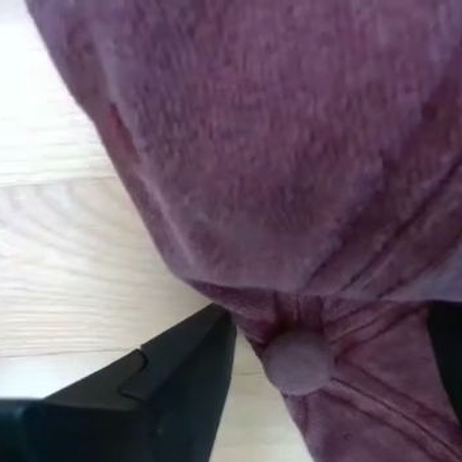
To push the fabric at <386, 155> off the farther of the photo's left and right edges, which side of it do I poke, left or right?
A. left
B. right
B
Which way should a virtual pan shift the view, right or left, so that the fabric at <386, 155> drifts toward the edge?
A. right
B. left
B
